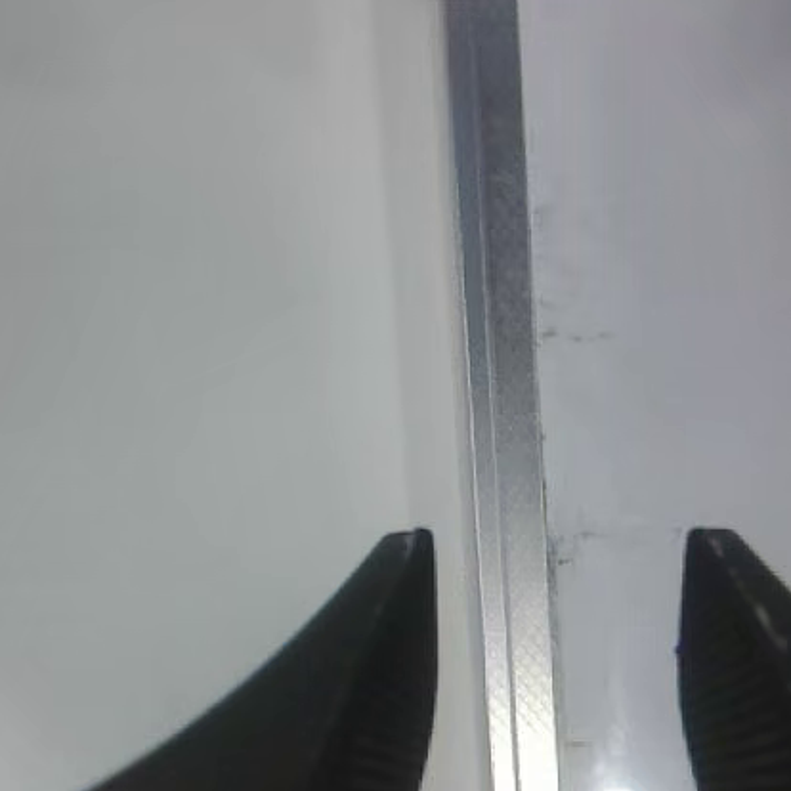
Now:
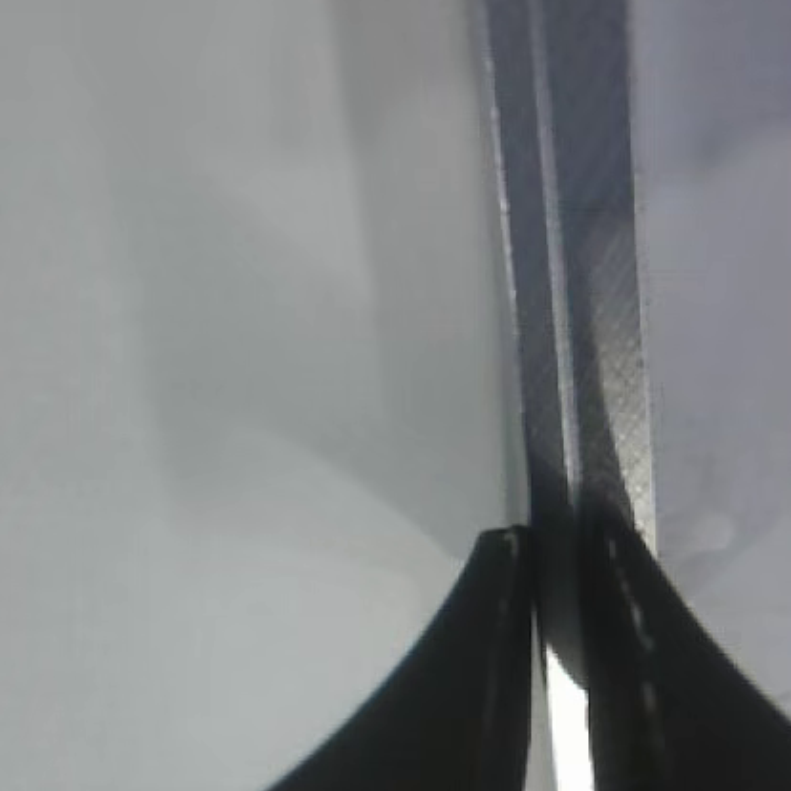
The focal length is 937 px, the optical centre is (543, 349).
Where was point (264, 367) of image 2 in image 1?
[303, 119]
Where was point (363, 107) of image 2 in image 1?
out of view
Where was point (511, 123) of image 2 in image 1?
out of view
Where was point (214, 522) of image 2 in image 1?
[266, 213]
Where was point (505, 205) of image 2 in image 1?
[445, 33]
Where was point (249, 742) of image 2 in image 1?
[272, 364]
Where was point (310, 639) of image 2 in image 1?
[315, 297]
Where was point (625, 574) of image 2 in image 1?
on the gripper
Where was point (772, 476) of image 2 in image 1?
[598, 213]
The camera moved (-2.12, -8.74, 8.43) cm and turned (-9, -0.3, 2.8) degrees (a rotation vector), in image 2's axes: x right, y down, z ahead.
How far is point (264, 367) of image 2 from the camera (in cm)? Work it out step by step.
In image 1: (303, 119)
Lens distortion: small
With the camera's turn undone = (303, 119) rotated by (9, 0.3, -2.8) degrees = (281, -31)
Parallax in y = -31 - 367 = -398 px
Pixels from centre = -31 - 349 = -380 px
Depth = (focal length × move down - pixels from centre × move ahead) / parallax = (937 × (-8.74) - (-380) × 8.43) / (-398) = (-8189.38 - (-3203.4)) / (-398) = -4985.98 / (-398) = 12.5 cm
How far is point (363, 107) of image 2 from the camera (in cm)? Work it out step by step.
In image 1: out of view, so can't triangulate
Depth by eye ≈ 11.7 cm
